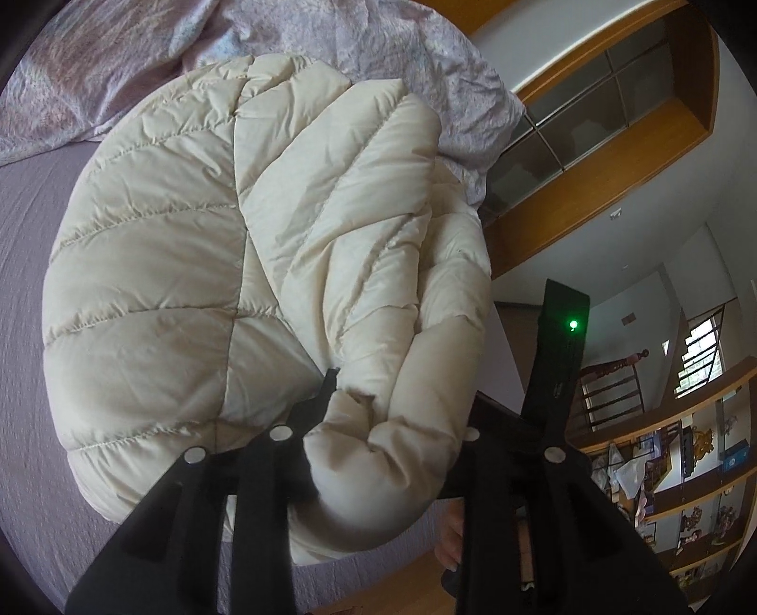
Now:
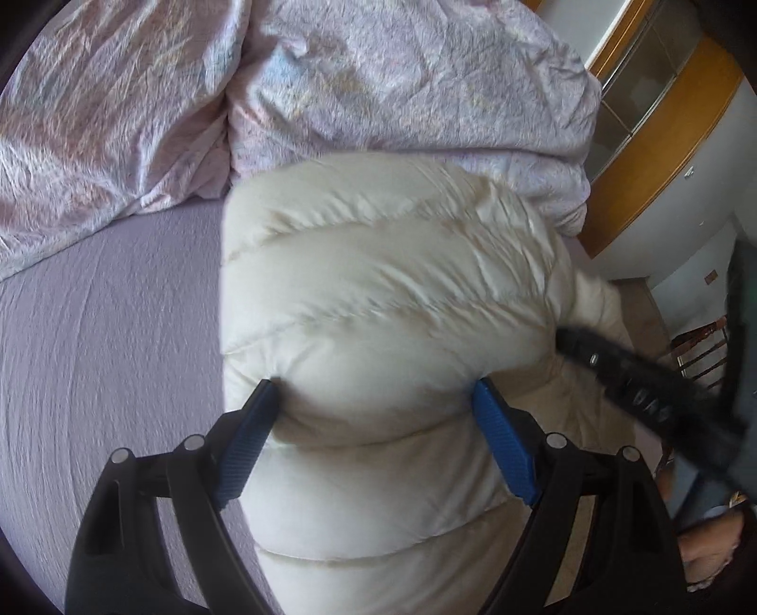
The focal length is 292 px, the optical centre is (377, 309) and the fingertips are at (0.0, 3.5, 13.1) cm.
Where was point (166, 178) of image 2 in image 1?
[118, 115]
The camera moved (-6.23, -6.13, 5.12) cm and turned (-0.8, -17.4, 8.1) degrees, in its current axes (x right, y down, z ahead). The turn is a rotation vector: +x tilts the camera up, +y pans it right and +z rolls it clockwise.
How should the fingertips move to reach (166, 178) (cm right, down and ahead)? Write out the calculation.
Match in image 1: (118, 115)
Lens distortion: too large to triangulate
Estimated depth ≈ 19.9 cm
Right of the camera ≈ -19.7 cm
Down from the camera ≈ -12.2 cm
Offset = (right, down, depth) − fingertips = (-19.7, -12.2, 19.9) − (0.0, 3.5, 13.1) = (-19.7, -15.7, 6.8) cm
Between the fingers? no
